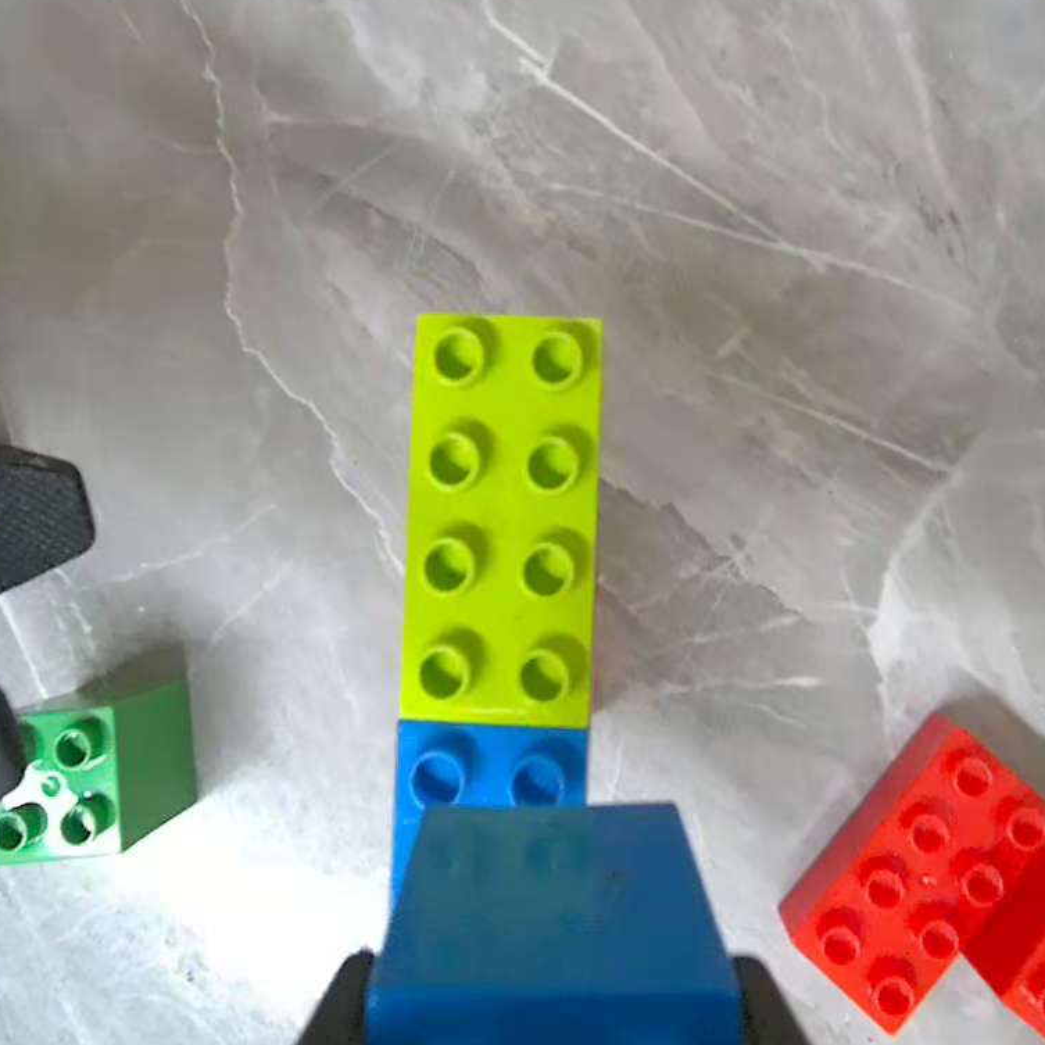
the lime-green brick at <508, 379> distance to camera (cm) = 16
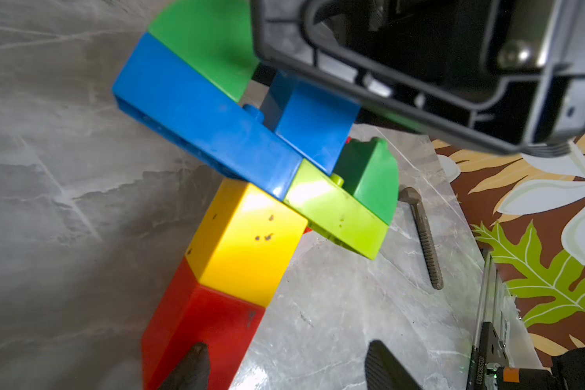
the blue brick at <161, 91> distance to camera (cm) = 8
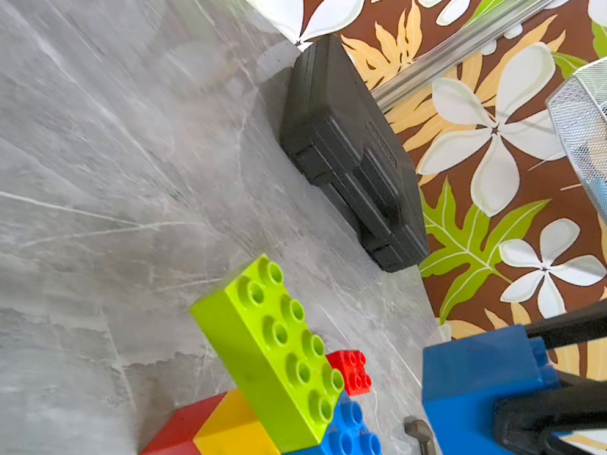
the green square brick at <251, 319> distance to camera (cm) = 14
